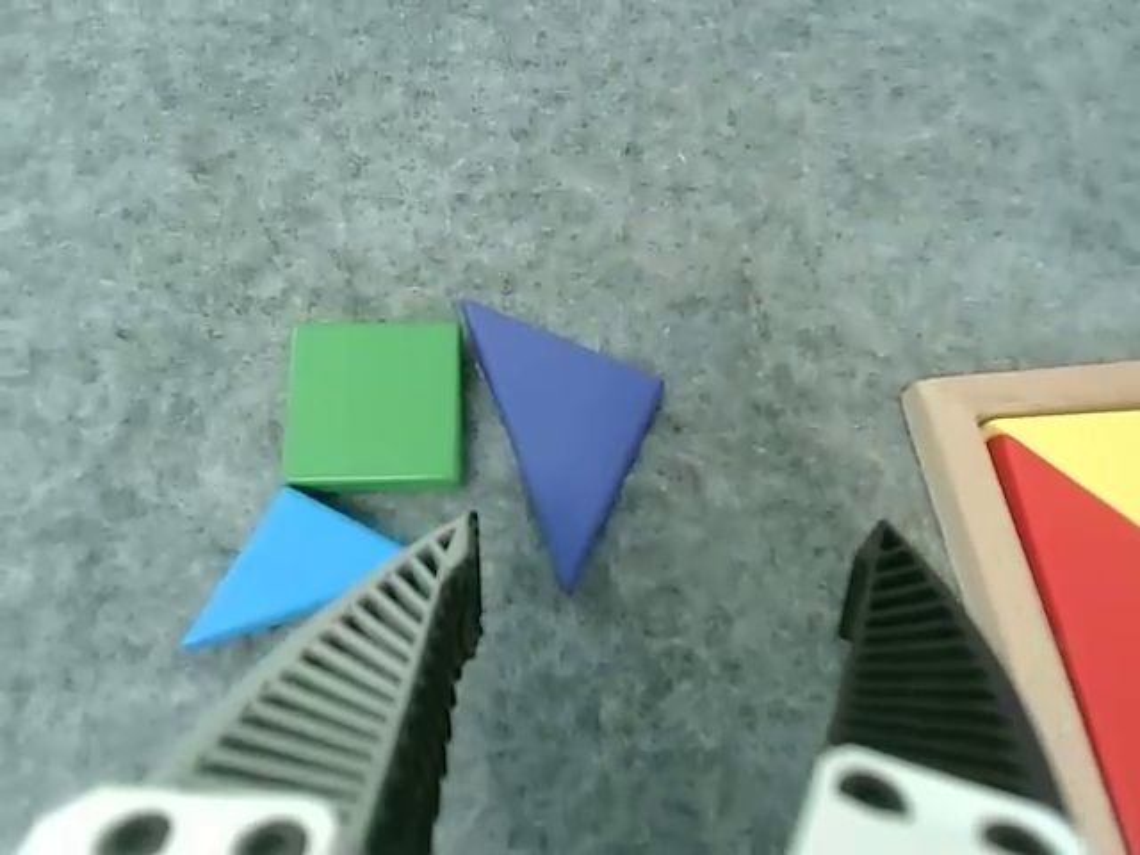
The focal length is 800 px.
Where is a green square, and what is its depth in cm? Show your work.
Pixel: (374, 403)
Endpoints: (284, 406), (464, 406)
Size in the image = 464 - 284 = 180 px
Actual size ~ 3.6 cm
Distance from the camera = focal length * actual size / size in the image = 800 * 3.6 / 180 = 16.0 cm
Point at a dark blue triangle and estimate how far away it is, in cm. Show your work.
Pixel: (570, 430)
Endpoints: (513, 447), (661, 392)
Size in the image = sqrt((661 - 513)**2 + (447 - 392)**2) = 158 px
Actual size ~ 3.3 cm
Distance from the camera = focal length * actual size / size in the image = 800 * 3.3 / 158 = 16.7 cm
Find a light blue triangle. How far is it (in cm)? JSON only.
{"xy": [293, 561], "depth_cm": 14.8}
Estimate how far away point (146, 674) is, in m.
0.147
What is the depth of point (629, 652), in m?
0.155
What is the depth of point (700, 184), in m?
0.205
